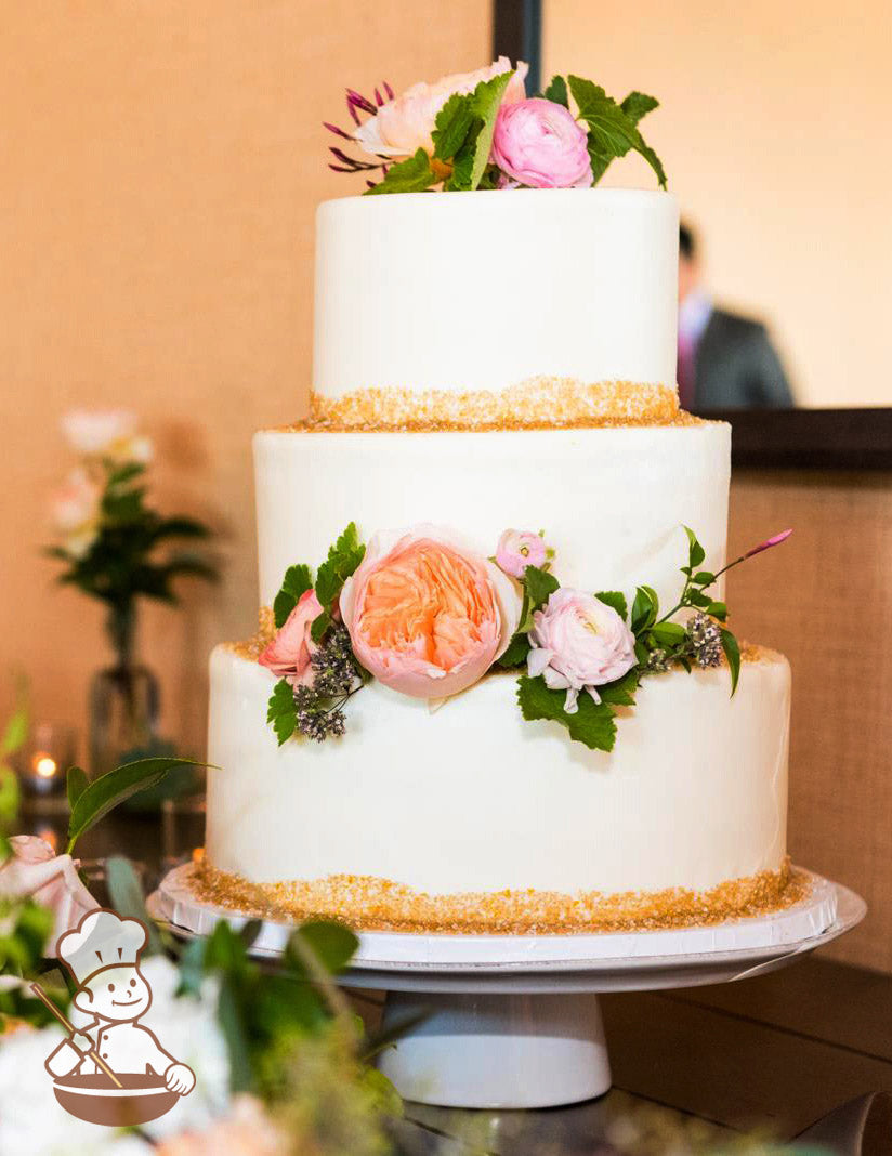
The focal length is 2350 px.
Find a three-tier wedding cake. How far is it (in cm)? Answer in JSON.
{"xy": [495, 580], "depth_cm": 97.0}
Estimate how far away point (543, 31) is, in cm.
139.2
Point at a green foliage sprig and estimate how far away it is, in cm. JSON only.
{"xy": [647, 644], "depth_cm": 100.3}
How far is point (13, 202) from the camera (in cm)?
194.0
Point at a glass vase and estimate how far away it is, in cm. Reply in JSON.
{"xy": [122, 701], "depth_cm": 167.1}
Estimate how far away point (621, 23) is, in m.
1.341
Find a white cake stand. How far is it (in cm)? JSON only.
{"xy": [530, 992], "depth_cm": 96.4}
